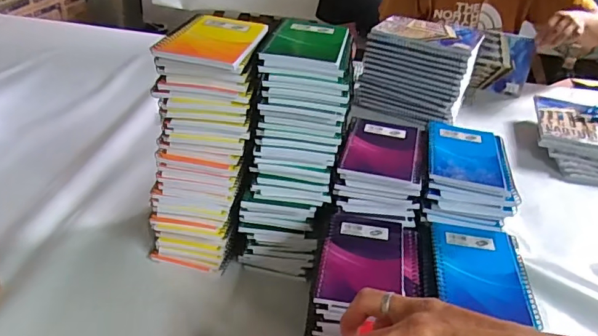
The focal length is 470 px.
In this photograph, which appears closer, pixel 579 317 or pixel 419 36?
pixel 579 317

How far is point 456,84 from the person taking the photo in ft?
2.99

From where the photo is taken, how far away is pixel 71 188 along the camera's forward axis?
0.73 meters

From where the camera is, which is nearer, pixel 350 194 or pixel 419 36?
pixel 350 194

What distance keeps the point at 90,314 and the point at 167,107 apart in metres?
0.25

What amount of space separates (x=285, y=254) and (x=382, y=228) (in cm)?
13.5

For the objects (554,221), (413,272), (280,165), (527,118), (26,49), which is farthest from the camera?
(26,49)

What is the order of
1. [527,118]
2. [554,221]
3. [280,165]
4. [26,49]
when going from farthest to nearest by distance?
[26,49] > [527,118] > [554,221] > [280,165]

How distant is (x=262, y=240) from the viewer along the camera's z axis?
0.58 metres

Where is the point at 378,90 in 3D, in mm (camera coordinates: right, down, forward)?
(169, -165, 1014)

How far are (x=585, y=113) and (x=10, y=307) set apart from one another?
1.05 m

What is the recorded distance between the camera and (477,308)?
42.9 cm

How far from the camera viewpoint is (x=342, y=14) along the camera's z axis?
8.351 ft

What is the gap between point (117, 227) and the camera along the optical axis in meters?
0.65

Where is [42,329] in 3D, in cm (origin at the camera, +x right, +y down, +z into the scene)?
(-27.0, 17.0, 50.1)

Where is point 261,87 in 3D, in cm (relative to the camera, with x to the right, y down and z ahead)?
(-3.8, -8.1, 47.9)

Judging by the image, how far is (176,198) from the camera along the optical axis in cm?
55.0

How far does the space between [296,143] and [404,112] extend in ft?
1.83

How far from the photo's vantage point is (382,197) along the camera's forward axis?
1.736 feet

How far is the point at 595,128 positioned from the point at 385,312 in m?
0.82

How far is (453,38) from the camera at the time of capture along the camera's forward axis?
939 mm

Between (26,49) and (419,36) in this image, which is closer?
(419,36)

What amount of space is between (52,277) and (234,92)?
1.053ft
